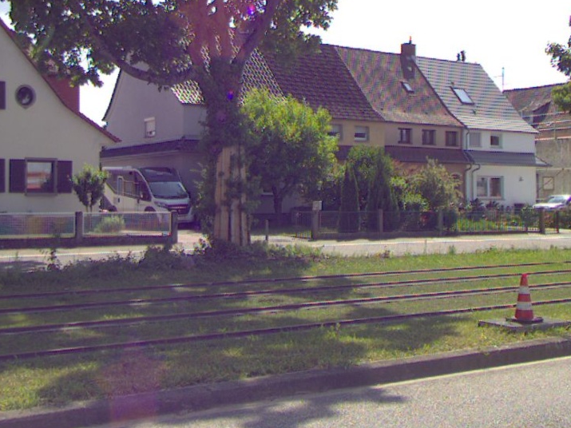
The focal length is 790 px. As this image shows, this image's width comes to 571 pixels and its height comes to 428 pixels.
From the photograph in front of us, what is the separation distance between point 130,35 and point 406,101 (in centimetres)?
3316

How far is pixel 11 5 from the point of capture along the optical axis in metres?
16.4

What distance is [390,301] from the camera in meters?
11.4

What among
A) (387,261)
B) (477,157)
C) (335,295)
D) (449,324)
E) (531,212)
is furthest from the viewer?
(477,157)

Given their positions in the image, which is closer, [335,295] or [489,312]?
[489,312]

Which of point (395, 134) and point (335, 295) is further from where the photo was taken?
point (395, 134)

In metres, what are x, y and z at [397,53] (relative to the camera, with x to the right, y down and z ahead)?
(7.08, -9.94, 51.14)

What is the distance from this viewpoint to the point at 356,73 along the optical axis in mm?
47102

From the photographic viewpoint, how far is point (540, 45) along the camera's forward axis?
2864 centimetres

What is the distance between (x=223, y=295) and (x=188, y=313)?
171 centimetres

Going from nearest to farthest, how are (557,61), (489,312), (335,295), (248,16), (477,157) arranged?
(489,312), (335,295), (248,16), (557,61), (477,157)

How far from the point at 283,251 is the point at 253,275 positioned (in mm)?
3269

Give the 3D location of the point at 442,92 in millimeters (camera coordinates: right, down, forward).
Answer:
(9704, -7380, 50334)

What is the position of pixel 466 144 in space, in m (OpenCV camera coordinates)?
(10.87, -4.08, 48.81)

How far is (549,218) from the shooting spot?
135 feet

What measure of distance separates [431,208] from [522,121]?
22.1m

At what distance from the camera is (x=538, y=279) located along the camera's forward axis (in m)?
14.3

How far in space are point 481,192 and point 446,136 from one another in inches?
159

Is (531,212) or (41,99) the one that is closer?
(41,99)

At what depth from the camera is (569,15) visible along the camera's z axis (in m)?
28.2

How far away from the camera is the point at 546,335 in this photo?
845 cm

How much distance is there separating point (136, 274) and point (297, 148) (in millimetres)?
21587

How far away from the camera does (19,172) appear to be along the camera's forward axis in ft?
93.1
